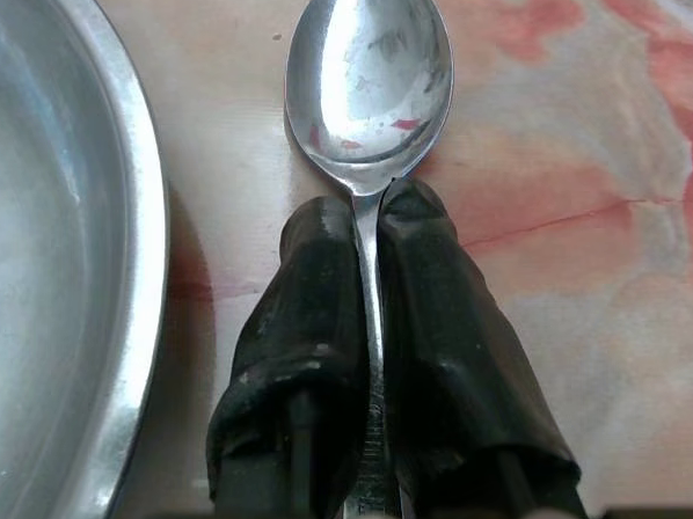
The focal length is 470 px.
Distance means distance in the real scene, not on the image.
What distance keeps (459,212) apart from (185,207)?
0.202 feet

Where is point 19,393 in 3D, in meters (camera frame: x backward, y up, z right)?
(-0.082, -0.023, -0.057)

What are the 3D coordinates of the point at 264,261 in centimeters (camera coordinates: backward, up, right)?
(-9.9, 0.0, -1.7)

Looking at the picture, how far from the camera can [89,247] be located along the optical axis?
0.086 m

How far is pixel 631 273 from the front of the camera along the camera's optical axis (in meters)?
0.110

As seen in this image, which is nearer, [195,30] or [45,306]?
[45,306]

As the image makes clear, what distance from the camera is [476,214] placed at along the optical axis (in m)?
0.110

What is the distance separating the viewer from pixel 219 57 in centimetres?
11.6

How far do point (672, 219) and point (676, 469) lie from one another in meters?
0.059

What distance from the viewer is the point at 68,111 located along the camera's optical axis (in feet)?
0.282

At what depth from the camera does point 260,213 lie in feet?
0.335

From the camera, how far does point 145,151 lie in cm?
7.0

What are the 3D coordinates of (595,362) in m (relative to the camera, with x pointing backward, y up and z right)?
(-0.101, -0.022, 0.054)

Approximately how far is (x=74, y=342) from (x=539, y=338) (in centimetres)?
9.2

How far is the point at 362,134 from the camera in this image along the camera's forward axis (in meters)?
0.109

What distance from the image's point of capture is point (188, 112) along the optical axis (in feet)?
0.361

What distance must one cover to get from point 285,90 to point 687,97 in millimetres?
114

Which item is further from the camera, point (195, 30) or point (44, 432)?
point (195, 30)

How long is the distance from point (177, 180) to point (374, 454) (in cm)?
7.0

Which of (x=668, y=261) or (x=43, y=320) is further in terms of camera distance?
(x=668, y=261)

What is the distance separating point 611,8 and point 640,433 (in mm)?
124
